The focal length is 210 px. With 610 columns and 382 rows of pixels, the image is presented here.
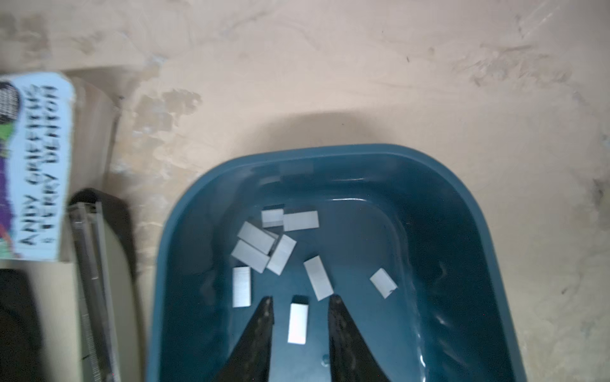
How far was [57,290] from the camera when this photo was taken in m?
0.17

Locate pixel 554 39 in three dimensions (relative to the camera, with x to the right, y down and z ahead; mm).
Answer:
(236, -130, 200)

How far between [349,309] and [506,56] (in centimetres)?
25.4

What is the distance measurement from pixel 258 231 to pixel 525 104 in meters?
0.25

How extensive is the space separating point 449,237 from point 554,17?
25.0 centimetres

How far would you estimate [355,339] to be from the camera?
0.07 metres

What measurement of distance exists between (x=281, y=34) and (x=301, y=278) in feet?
0.69

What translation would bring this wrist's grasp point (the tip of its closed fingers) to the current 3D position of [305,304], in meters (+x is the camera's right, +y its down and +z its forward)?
(0.004, 0.030, 0.064)

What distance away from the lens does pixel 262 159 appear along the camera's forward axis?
0.374ft

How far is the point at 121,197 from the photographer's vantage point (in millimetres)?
182

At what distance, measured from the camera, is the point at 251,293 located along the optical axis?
0.524ft

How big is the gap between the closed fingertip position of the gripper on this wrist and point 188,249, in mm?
70

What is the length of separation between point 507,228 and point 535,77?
0.442 feet

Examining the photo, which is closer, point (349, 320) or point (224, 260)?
point (349, 320)

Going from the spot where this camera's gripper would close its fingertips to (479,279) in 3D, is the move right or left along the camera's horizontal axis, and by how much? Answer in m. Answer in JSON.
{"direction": "right", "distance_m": 0.092}

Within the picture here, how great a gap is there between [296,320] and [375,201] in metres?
0.10

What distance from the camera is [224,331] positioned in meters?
0.15

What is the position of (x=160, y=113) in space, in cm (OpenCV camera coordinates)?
(-13.0, -6.4, 19.7)

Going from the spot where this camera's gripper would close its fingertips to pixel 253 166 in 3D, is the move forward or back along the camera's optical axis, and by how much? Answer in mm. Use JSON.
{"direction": "forward", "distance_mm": 20}

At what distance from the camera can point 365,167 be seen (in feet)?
0.43

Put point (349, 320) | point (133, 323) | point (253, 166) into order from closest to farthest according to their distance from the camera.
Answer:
1. point (349, 320)
2. point (253, 166)
3. point (133, 323)

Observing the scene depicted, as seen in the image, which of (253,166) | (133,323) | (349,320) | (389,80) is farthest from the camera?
(389,80)

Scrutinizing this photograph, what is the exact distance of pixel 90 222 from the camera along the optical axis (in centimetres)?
15.1

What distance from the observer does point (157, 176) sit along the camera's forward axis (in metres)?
0.18

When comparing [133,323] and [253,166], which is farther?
[133,323]

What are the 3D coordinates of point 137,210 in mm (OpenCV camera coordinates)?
(-138, 18, 180)
